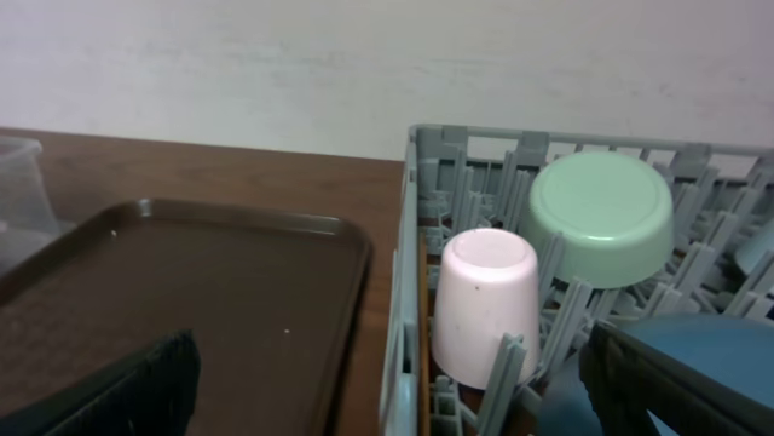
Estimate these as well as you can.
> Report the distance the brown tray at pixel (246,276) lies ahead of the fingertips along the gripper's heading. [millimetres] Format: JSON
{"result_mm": 237}
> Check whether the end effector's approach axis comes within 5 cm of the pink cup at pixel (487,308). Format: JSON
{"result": false}
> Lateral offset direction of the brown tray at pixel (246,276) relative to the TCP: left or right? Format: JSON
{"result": "left"}
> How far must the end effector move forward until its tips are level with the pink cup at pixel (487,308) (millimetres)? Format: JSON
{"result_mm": 113}
